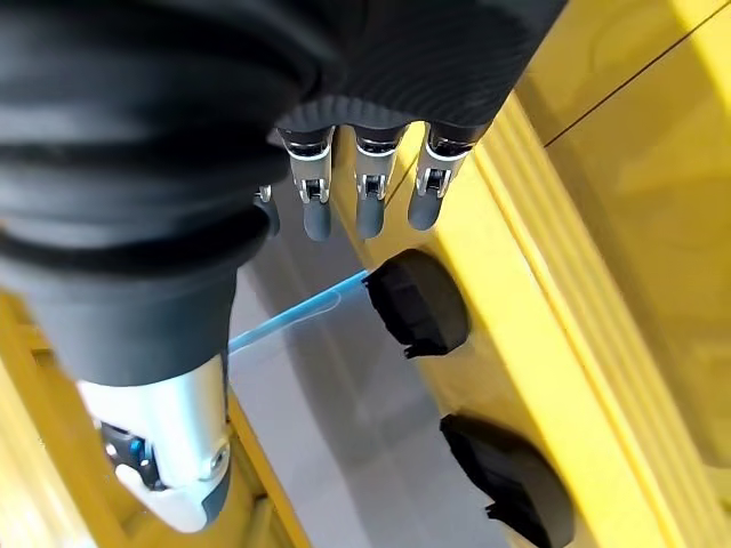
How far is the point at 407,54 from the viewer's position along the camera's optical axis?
6.8 centimetres

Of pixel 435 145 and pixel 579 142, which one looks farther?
pixel 579 142

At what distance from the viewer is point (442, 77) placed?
0.247ft

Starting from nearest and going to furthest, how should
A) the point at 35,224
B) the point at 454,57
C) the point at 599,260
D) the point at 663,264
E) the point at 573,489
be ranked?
the point at 35,224, the point at 454,57, the point at 599,260, the point at 573,489, the point at 663,264

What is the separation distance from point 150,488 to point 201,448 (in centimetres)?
1.6

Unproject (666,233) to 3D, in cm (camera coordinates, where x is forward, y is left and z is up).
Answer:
(44.6, -39.5, 7.2)

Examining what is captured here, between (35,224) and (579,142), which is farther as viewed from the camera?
(579,142)

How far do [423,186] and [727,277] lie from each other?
1.562ft

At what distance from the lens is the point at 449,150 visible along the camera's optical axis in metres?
0.13

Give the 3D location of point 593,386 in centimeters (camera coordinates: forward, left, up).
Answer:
(25.9, -17.6, -6.8)

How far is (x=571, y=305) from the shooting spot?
0.25m

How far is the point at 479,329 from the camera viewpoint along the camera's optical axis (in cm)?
37.4

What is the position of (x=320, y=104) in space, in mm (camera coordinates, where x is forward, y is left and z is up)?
(79, 6, 41)

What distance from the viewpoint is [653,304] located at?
0.50 m

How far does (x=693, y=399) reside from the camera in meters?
0.50

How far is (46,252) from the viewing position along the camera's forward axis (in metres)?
0.05

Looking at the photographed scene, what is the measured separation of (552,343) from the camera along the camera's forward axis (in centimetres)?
27.3

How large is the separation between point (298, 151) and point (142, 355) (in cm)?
10.5

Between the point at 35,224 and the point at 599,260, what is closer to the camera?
the point at 35,224

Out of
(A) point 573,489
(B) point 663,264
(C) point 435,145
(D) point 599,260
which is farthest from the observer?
(B) point 663,264

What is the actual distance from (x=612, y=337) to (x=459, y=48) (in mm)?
257

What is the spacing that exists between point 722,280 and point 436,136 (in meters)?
0.49

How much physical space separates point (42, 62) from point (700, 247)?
1.914 feet
